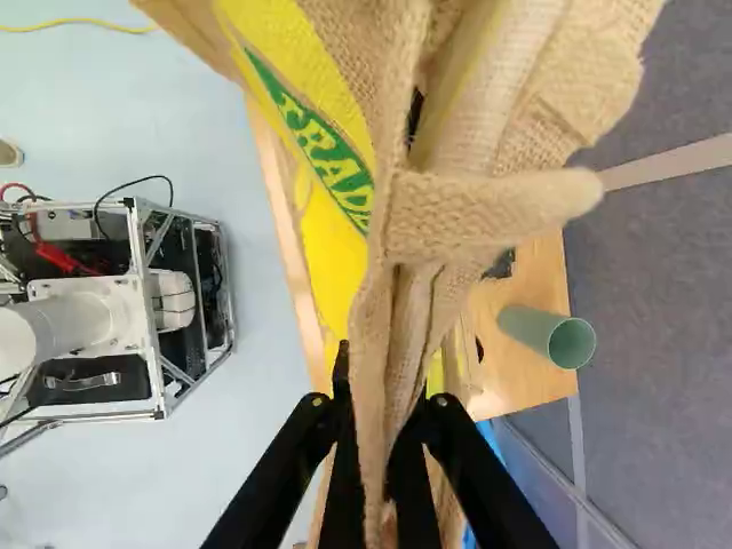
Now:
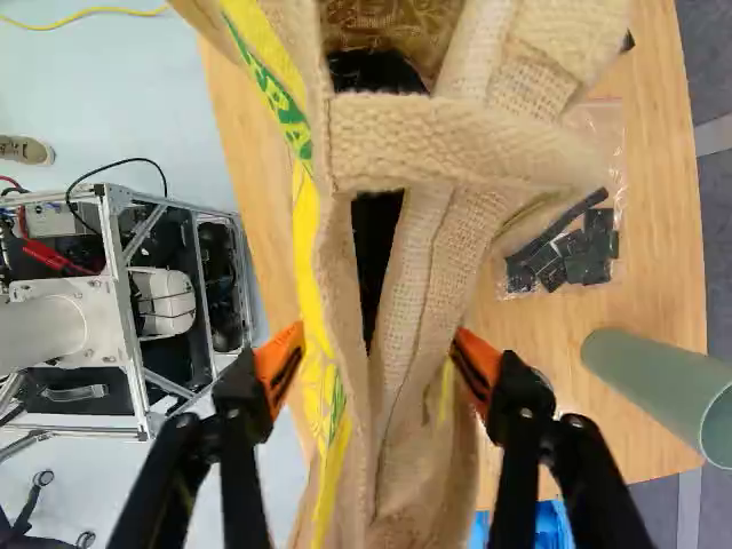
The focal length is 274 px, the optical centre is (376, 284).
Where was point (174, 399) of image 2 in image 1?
[179, 385]
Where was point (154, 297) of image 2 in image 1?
[163, 295]
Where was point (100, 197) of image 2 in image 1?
[129, 208]
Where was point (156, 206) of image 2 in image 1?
[167, 216]
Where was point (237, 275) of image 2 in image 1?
[221, 277]
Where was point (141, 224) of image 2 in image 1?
[156, 231]
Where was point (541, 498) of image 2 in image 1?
[477, 419]
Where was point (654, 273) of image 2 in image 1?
[536, 270]
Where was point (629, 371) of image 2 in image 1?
[519, 324]
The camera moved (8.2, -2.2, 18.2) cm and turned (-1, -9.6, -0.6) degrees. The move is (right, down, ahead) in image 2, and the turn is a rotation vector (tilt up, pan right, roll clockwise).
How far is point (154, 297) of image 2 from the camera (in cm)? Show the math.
Match in image 1: (163, 295)
Lens distortion: small
Without the rotation = (163, 295) rotated by (1, 9.6, 0.6) degrees = (229, 288)
Parallax in x = 229 − 154 = 75 px
Pixels from centre = 229 − 376 = -147 px
Depth = (focal length × move right − pixels from centre × move ahead) / parallax = (274 × 8.2 − (-147) × 18.2) / 75 = (2246.8 − (-2675.4)) / 75 = 4922.2 / 75 = 65.6 cm
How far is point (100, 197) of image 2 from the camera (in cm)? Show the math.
Match in image 1: (129, 208)
Lens distortion: too large to triangulate
Estimated depth ≈ 51.5 cm
